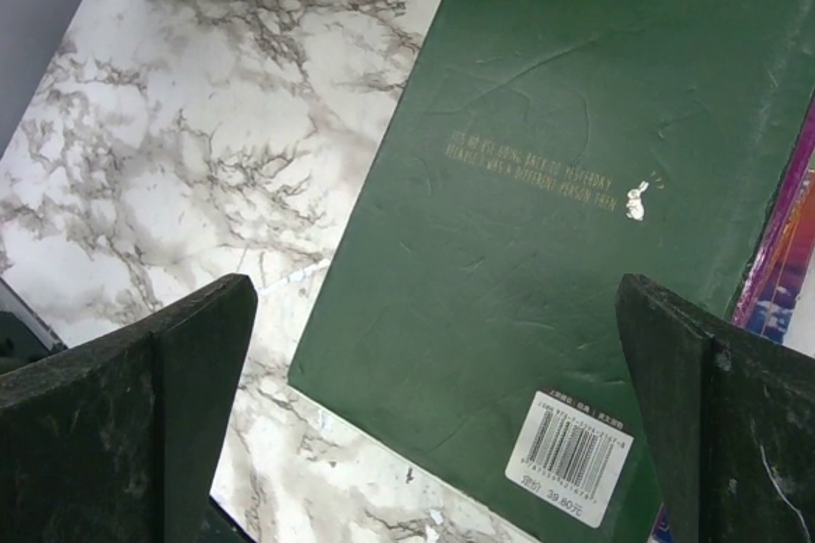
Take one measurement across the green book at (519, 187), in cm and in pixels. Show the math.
Physical span ≈ 14.8 cm
Edge pixels: (384, 136), (745, 273)
Span in pixels = √((745 - 384)² + (273 - 136)²) = 386 px
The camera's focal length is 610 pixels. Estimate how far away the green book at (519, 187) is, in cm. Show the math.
Distance from the camera = focal length · physical span / span in pixels = 610 · 14.8 / 386 = 23.4 cm
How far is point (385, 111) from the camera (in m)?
0.41
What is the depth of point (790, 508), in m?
0.07
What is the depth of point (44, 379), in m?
0.08
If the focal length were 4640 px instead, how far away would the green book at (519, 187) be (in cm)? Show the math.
Distance from the camera = focal length · physical span / span in pixels = 4640 · 14.8 / 386 = 177.9 cm
